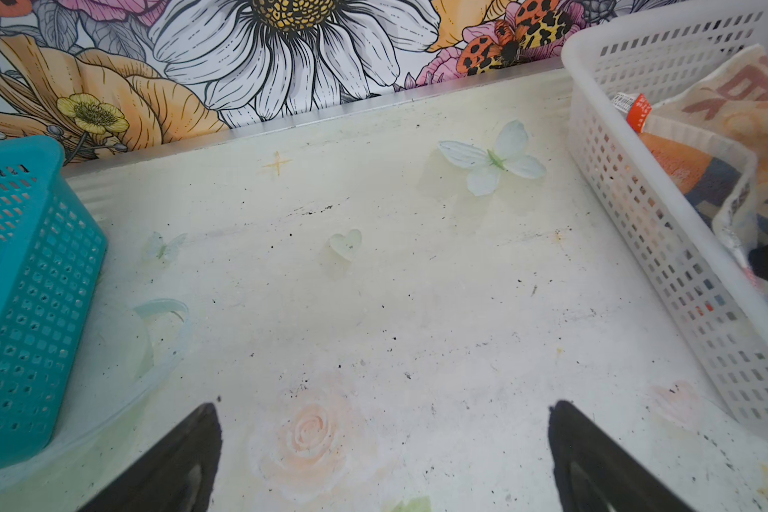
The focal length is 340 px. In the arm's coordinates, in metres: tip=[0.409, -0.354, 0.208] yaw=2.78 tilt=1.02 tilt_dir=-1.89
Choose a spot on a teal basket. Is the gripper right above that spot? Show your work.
Teal basket: at (12, 350)
Where the gripper would land: (400, 444)
Gap right in the image ≈ -0.272 m
Gap up in the image ≈ 0.055 m
Image right, in the arm's axes = (cos(yaw), sin(yaw)) = (cos(2.78), sin(2.78)) = (-0.935, 0.354)
Image up, in the arm's axes = (-sin(yaw), cos(yaw)) = (-0.354, -0.935)
Move = gap right × image right + gap up × image up = -0.272 × (-0.935, 0.354) + 0.055 × (-0.354, -0.935) = (0.235, -0.148) m
Goal = tip + move = (0.409, -0.354) + (0.235, -0.148) = (0.644, -0.502) m
Length of the move = √(0.235² + (-0.148)²) = 0.278 m
Lined up (within 0.02 m)? 0.278 ≥ 0.02, so no
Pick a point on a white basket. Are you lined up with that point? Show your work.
White basket: at (648, 53)
Where the gripper would land: (400, 444)
Gap right in the image ≈ 0.253 m
Gap up in the image ≈ 0.298 m
Image right, in the arm's axes = (cos(yaw), sin(yaw)) = (cos(2.78), sin(2.78)) = (-0.935, 0.354)
Image up, in the arm's axes = (-sin(yaw), cos(yaw)) = (-0.354, -0.935)
Move = gap right × image right + gap up × image up = 0.253 × (-0.935, 0.354) + 0.298 × (-0.354, -0.935) = (-0.342, -0.189) m
Goal = tip + move = (0.409, -0.354) + (-0.342, -0.189) = (0.067, -0.543) m
Length of the move = √((-0.342)² + (-0.189)²) = 0.391 m
Lined up (within 0.02 m)? 0.391 ≥ 0.02, so no
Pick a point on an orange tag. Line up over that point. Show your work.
Orange tag: at (638, 112)
Where the gripper would land: (400, 444)
Gap right in the image ≈ 0.226 m
Gap up in the image ≈ 0.237 m
Image right, in the arm's axes = (cos(yaw), sin(yaw)) = (cos(2.78), sin(2.78)) = (-0.935, 0.354)
Image up, in the arm's axes = (-sin(yaw), cos(yaw)) = (-0.354, -0.935)
Move = gap right × image right + gap up × image up = 0.226 × (-0.935, 0.354) + 0.237 × (-0.354, -0.935) = (-0.295, -0.142) m
Goal = tip + move = (0.409, -0.354) + (-0.295, -0.142) = (0.114, -0.496) m
Length of the move = √((-0.295)² + (-0.142)²) = 0.327 m
Lined up already (within 0.02 m)? 0.327 ≥ 0.02, so no
